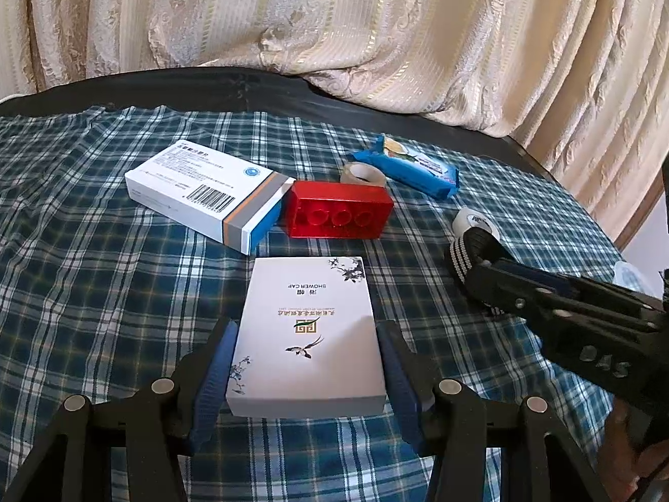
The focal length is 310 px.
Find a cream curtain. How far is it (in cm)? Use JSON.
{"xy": [304, 1], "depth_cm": 33.1}
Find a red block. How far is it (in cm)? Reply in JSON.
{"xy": [337, 210], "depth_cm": 19.0}
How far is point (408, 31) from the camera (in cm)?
39.0
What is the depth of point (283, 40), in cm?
38.4
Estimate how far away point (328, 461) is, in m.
0.109
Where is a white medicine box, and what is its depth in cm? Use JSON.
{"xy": [208, 194], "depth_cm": 18.1}
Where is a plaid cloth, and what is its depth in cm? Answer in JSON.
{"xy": [51, 286], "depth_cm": 13.2}
